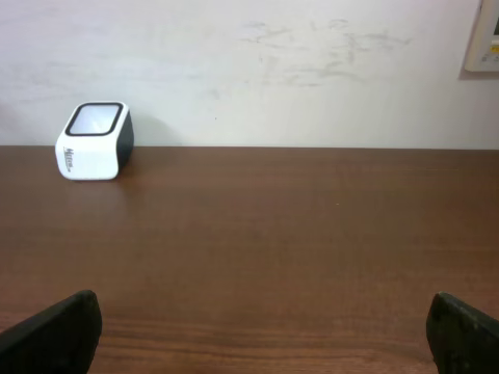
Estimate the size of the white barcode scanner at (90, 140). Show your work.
True size ≈ 11.4 cm
Endpoints: (57, 140), (133, 140)
Size in the image = 133 - 57 = 76 px
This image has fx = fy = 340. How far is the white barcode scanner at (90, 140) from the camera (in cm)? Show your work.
Depth = focal length × true size / size in the image = 340 × 11.4 / 76 = 51.0 cm
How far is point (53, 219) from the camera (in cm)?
42.3
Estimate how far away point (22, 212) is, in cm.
43.7
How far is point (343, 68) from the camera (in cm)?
55.9
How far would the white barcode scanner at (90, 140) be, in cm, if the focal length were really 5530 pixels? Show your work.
Depth = focal length × true size / size in the image = 5530 × 11.4 / 76 = 829.5 cm
